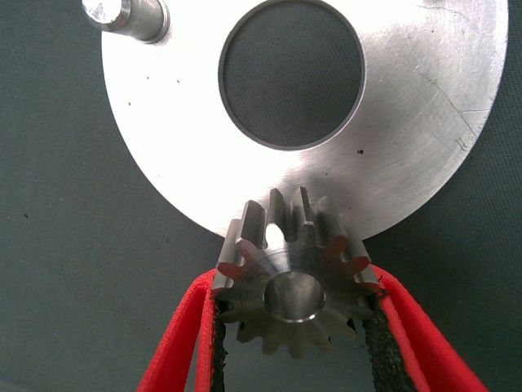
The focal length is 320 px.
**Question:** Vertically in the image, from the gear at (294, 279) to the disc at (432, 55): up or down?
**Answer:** up

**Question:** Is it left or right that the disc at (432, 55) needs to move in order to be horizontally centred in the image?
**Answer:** left

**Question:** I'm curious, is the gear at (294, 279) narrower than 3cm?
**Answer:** no

